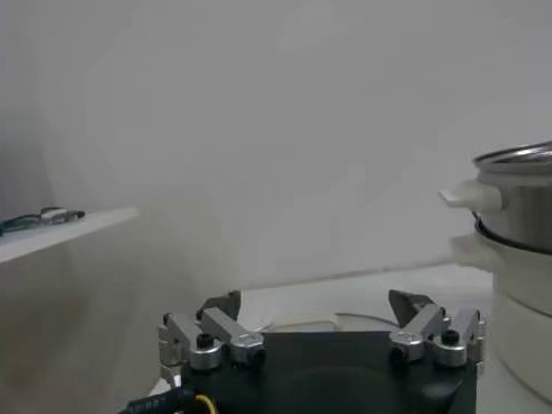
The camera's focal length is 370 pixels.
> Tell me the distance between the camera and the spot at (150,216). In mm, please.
797 mm.
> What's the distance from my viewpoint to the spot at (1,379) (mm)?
923 mm.
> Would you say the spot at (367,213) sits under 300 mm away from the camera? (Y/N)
N.
